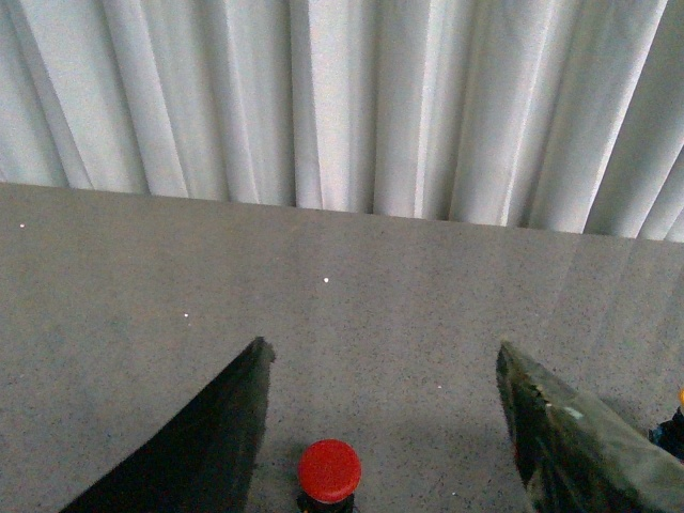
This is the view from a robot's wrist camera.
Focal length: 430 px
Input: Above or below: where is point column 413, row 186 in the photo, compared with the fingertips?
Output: Point column 413, row 186 appears above the fingertips in the photo.
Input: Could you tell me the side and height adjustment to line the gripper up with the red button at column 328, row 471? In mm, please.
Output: 17 mm to the left and 166 mm down should do it.
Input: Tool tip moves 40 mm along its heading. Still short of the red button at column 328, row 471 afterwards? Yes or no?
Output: Yes
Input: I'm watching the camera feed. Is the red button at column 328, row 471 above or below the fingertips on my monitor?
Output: In the picture, the red button at column 328, row 471 is below the fingertips.
